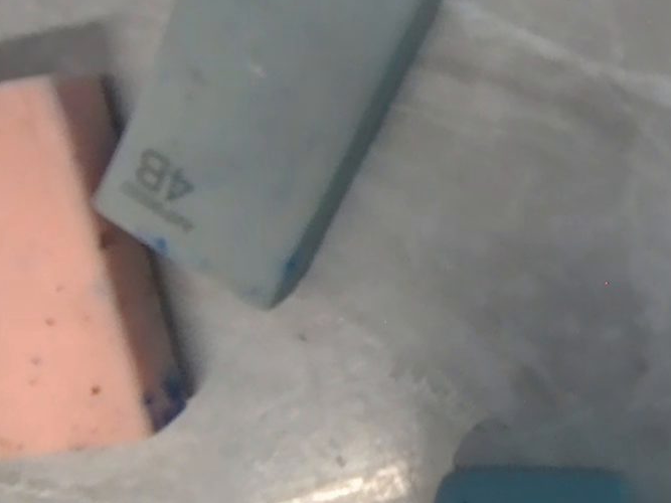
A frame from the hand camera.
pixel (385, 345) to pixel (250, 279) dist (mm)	20
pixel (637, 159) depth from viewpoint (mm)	78
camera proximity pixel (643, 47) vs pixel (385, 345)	pixel (643, 47)
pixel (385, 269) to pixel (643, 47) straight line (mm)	43
